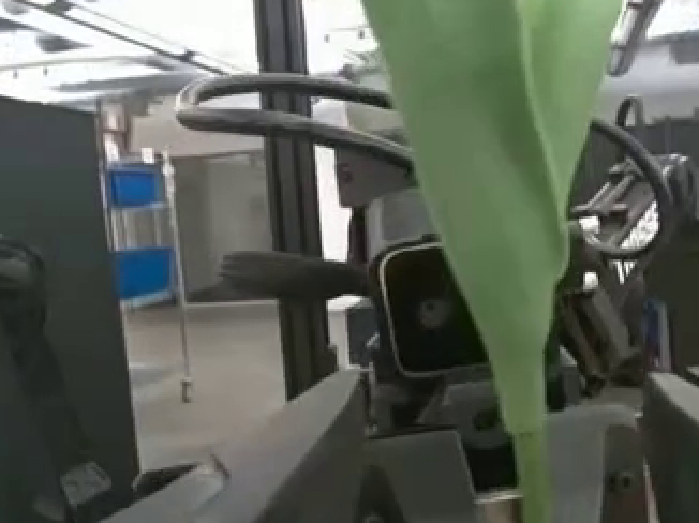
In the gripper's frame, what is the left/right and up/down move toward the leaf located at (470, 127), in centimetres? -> left 0.6, up 3.9
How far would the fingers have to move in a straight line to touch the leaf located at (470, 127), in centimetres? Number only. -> 4.4
